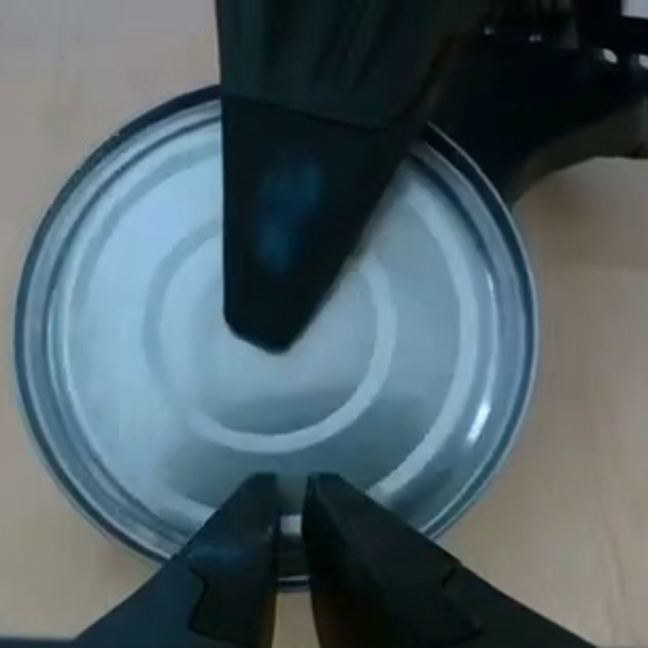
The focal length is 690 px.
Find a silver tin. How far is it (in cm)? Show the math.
Position in the image: (171, 411)
Edges: (20, 295), (530, 389)
Size in pixels = sqrt((530 - 20)^2 + (389 - 295)^2) = 519 px
Physical size: about 8.7 cm
Depth = focal length * physical size / size in pixels = 690 * 8.7 / 519 = 11.6 cm
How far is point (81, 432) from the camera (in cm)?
11.7
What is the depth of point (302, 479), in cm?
11.3
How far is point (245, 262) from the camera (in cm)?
11.2
